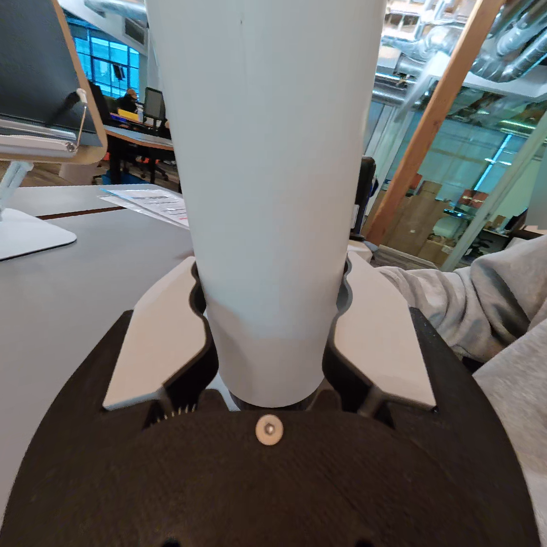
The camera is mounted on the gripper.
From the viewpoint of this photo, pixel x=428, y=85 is 3.48 m away.
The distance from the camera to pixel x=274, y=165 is 0.07 m.
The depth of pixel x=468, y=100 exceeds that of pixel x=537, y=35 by 1.62 m.
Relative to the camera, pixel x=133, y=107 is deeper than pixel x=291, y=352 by 4.29 m.
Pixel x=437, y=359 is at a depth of 0.07 m.
